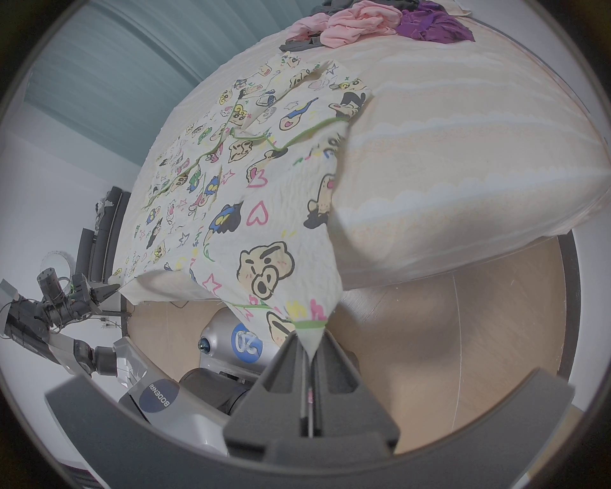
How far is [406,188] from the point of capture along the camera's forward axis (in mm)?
117

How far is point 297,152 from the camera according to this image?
0.447 ft

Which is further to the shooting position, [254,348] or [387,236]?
[254,348]

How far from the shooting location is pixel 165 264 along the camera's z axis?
172mm

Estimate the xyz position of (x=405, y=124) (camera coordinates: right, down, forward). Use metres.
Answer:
(0.099, -0.118, 0.124)

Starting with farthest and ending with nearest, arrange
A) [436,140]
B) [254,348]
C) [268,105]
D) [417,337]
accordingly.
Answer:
1. [417,337]
2. [254,348]
3. [268,105]
4. [436,140]

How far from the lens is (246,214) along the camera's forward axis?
13.3 cm

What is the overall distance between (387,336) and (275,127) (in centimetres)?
56.5

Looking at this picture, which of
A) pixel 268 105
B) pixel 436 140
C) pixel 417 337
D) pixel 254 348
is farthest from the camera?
pixel 417 337

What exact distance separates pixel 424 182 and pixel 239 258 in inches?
6.22

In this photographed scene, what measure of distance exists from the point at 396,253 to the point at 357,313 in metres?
0.416

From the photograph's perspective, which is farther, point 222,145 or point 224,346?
point 224,346

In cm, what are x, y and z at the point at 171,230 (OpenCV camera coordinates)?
(-21.2, -2.4, 21.7)

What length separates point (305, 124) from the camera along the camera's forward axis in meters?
0.145

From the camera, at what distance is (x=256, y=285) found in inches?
3.98

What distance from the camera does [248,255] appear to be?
0.112 meters

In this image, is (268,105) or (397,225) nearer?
(397,225)

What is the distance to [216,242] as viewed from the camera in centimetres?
13.5

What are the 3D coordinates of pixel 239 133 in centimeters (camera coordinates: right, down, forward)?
(-10.2, -17.3, 21.6)

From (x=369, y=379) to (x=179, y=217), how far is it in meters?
0.640

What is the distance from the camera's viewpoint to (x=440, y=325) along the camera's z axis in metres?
0.373

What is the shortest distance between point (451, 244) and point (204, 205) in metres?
0.285
